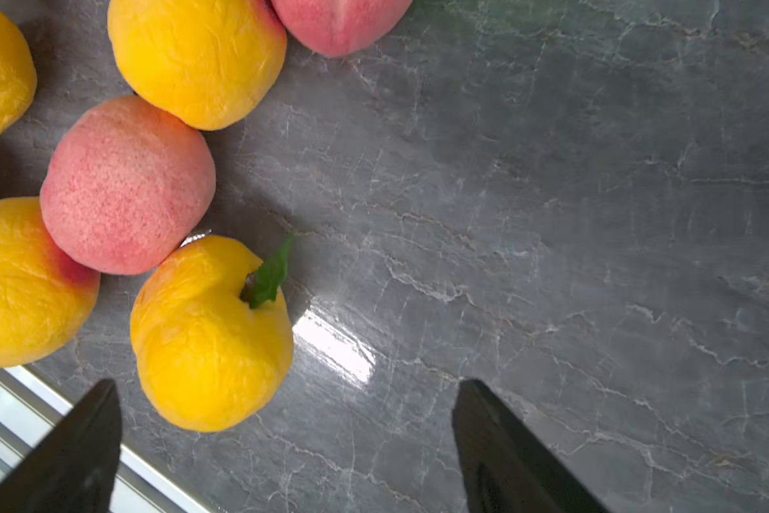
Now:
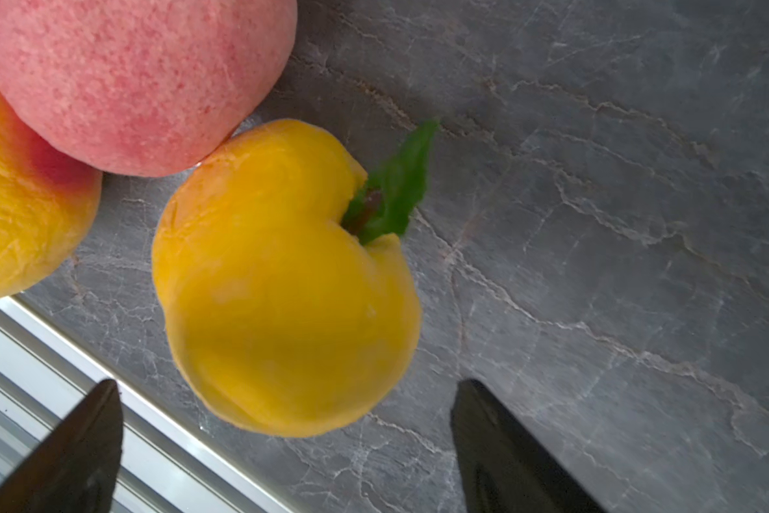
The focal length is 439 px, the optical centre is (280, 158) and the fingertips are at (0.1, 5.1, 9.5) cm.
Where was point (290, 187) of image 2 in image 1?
[205, 275]
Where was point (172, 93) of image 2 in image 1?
[140, 229]
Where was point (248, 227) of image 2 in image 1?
[182, 298]
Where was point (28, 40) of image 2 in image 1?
[68, 207]
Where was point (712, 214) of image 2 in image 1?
[480, 279]
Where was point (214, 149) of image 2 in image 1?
[166, 256]
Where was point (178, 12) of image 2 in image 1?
[142, 189]
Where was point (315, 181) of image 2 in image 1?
[221, 270]
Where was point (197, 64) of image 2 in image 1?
[152, 213]
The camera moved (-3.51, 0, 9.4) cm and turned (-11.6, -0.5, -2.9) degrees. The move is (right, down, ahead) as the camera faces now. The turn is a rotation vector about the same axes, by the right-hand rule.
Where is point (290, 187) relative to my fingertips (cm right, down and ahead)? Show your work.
Match in image 1: (205, 275)
Lens distortion: small
With the camera's turn undone = (205, 275) rotated by (11.6, 0.5, 2.9) degrees = (208, 180)
Parallax in x = 208 − 290 = -82 px
Pixels from centre = 208 − 280 = -72 px
Depth = (focal length × move right − pixels from centre × move ahead) ÷ parallax = (439 × (-3.51) − (-72) × 9.4) ÷ (-82) = (-1540.89 − (-676.8)) ÷ (-82) = -864.09 ÷ (-82) = 10.5 cm
Right of the camera = (x − centre x) × depth ÷ focal length = (290 − 280) × 10.5 ÷ 439 = 0.2 cm
Down from the camera = (y − centre y) × depth ÷ focal length = (187 − 158) × 10.5 ÷ 439 = 0.7 cm
Offset = (right, down, depth) − fingertips = (0.2, 0.7, 10.5) − (0.1, 5.1, 9.5) = (0.1, -4.4, 1.0) cm
Between the fingers? no
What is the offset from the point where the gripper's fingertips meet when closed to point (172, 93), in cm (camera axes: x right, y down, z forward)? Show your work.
Match in image 1: (140, 229)
Lens distortion: small, but non-square pixels can throw off triangulation
Depth by eye ≈ 10.5 cm
Right of the camera ≈ -2.6 cm
Down from the camera ≈ -1.4 cm
Offset = (right, down, depth) − fingertips = (-2.6, -1.4, 10.5) − (0.1, 5.1, 9.5) = (-2.7, -6.5, 1.0) cm
Between the fingers? no
